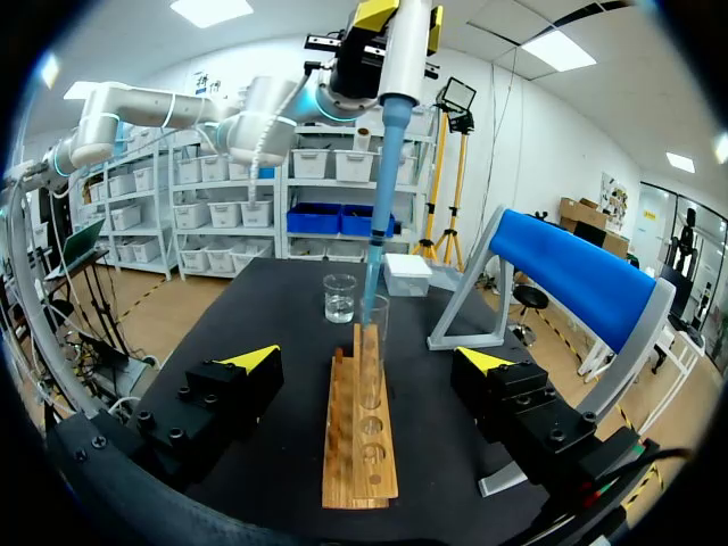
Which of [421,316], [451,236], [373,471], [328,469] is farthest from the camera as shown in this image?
[451,236]

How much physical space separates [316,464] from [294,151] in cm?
185.6

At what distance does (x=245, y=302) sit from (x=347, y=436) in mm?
393

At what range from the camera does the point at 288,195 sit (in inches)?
74.28

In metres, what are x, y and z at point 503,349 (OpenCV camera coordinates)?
(0.270, 0.168, 0.409)

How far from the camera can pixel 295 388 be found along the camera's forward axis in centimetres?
30.9

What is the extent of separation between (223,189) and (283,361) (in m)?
2.418

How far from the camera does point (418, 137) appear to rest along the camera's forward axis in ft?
5.349

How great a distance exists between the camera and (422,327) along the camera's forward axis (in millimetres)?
480

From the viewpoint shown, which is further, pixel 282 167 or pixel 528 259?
pixel 282 167

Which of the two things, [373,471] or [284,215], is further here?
[284,215]

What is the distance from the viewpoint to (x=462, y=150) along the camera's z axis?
1753 millimetres

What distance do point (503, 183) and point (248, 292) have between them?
8.984 ft

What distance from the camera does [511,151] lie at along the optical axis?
216.5cm

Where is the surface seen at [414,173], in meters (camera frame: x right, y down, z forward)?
(0.426, -0.870, 2.102)

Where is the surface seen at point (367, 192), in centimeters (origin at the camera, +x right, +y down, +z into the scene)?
(-1.1, -73.3, 231.1)

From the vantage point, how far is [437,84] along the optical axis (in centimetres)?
186.9

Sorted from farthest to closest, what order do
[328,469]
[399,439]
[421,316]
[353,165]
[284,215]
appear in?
[284,215] > [353,165] > [421,316] > [399,439] > [328,469]

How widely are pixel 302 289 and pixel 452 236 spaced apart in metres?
1.719

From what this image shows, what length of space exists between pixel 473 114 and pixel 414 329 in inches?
99.16

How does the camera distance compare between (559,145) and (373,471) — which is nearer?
(373,471)

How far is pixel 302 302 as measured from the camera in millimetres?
535

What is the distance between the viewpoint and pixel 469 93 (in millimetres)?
1331
